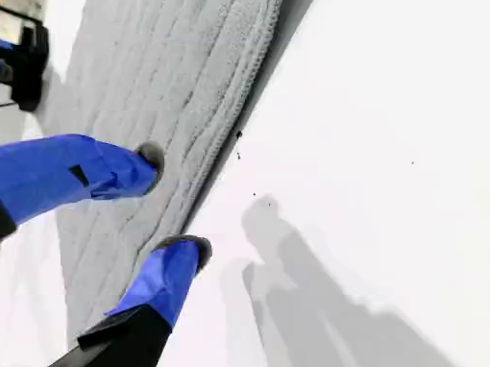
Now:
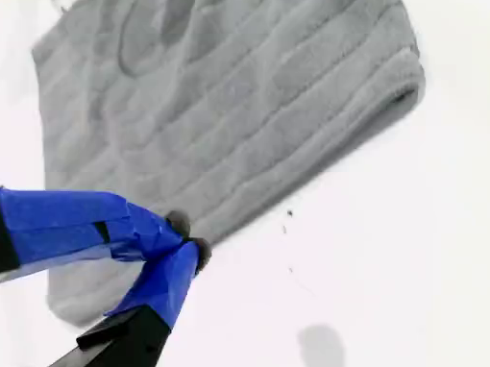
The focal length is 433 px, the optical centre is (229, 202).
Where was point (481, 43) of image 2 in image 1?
out of view
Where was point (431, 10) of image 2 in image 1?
out of view
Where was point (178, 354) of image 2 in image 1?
[180, 355]
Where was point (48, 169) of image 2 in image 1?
[63, 226]
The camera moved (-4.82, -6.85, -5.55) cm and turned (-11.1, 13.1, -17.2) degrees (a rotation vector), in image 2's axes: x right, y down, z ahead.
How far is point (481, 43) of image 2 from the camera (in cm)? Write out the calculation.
In image 1: out of view, so can't triangulate
Depth by eye ≈ 17.2 cm
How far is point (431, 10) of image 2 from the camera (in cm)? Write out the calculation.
In image 1: out of view, so can't triangulate
Depth by eye ≈ 18.7 cm
